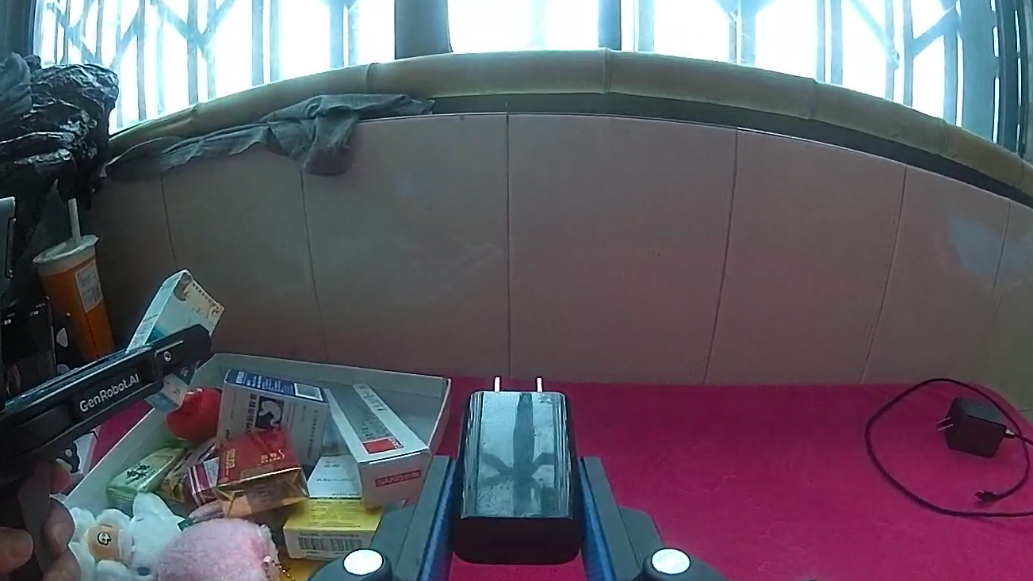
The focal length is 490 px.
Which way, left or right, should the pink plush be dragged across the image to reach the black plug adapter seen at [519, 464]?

right

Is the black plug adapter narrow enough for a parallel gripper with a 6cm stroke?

yep

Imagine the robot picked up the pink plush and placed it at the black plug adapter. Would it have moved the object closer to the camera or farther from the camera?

closer

